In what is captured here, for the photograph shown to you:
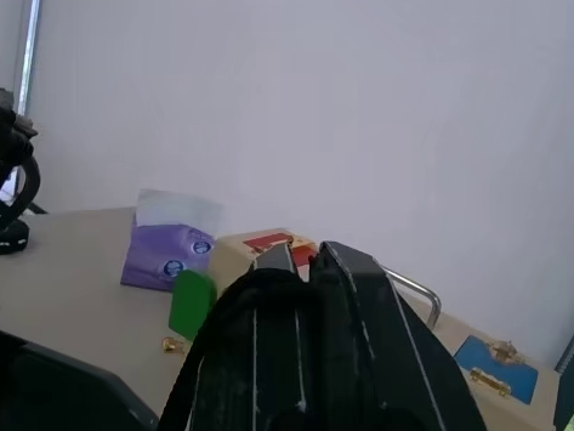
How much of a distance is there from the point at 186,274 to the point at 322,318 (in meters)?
0.375

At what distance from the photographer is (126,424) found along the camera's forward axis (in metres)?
0.111

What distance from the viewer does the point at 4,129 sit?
124 millimetres

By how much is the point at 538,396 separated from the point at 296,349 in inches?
13.47

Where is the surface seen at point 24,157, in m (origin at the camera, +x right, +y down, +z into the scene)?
(-0.077, -0.017, 0.134)

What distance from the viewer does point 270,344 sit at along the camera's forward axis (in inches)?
2.58

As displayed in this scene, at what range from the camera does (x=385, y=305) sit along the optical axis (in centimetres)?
7.1

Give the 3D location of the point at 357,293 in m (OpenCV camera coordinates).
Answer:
(0.010, 0.011, 0.070)

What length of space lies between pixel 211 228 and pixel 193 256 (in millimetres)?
46

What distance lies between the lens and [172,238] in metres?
0.535

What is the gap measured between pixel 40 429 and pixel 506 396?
31.0 cm

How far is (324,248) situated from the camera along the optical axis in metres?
0.088

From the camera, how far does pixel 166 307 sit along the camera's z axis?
51.6 cm

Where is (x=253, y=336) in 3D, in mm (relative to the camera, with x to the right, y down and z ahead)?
(-5, 17, 66)

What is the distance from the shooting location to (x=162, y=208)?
0.553 m

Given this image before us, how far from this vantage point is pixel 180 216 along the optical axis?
1.817ft

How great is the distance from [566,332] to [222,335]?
0.643 meters

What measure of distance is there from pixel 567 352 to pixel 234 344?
64.5 cm
